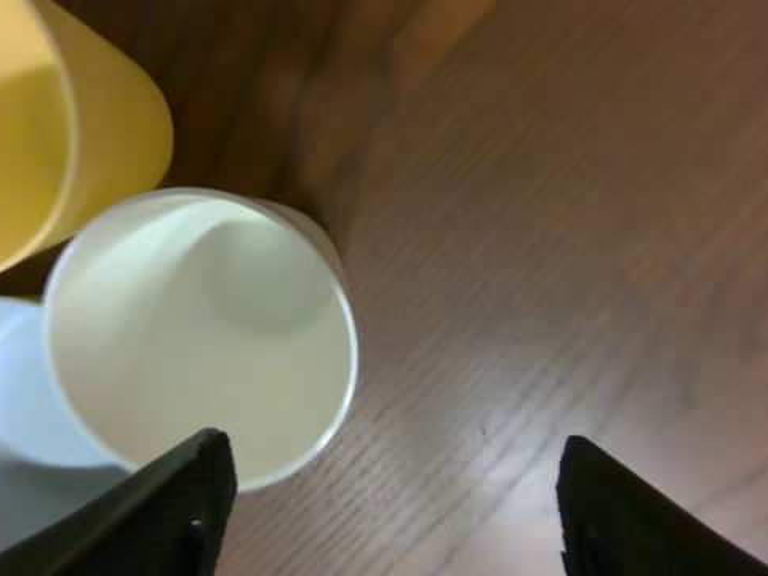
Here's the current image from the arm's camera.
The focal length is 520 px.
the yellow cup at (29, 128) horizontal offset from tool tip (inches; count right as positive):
-5.1
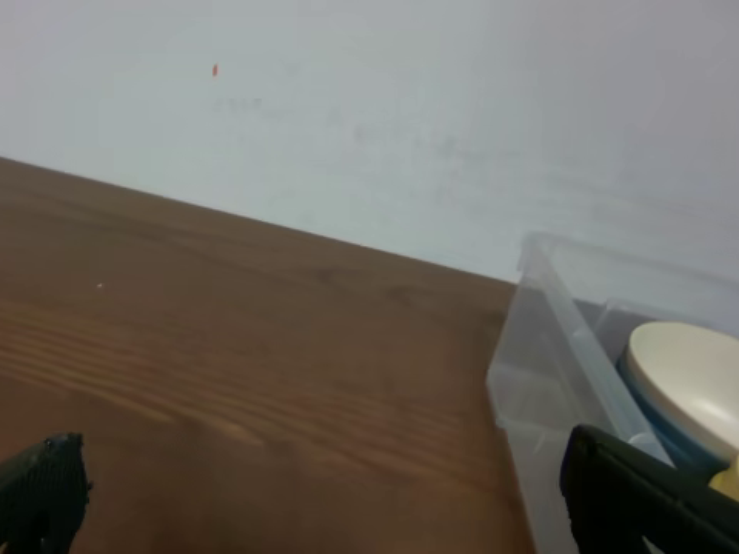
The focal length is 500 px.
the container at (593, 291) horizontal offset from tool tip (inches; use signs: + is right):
9.2
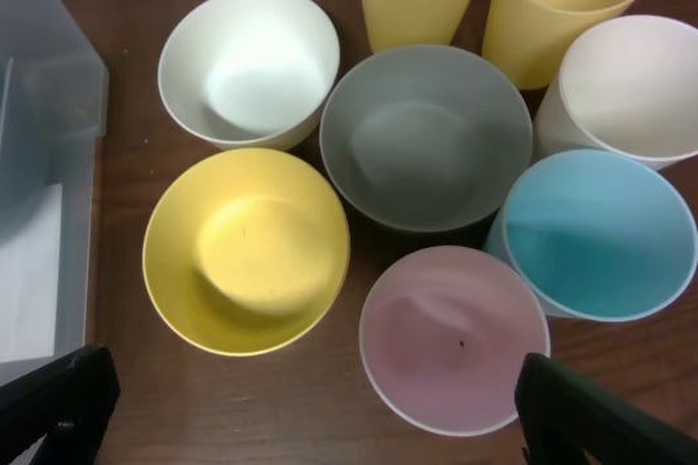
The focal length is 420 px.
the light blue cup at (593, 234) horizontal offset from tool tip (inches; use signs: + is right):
6.1
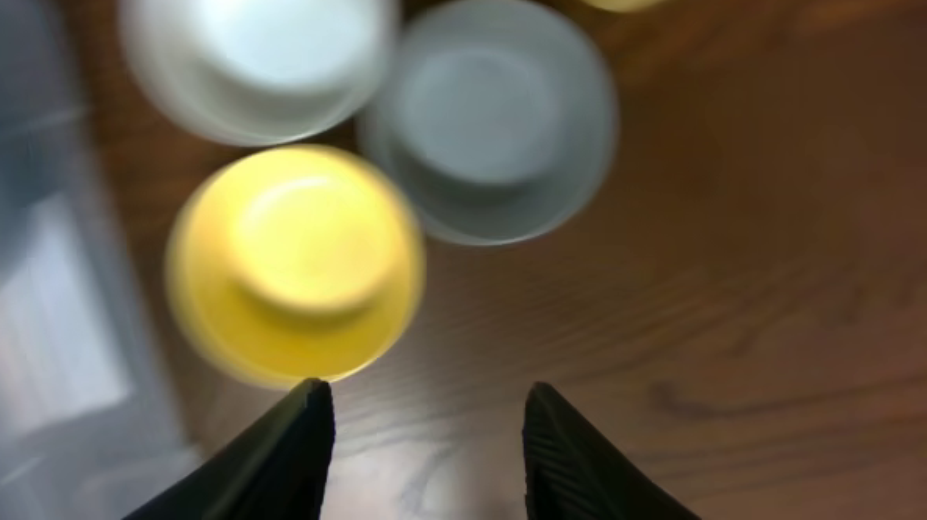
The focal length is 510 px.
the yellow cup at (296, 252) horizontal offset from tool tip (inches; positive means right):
-2.9
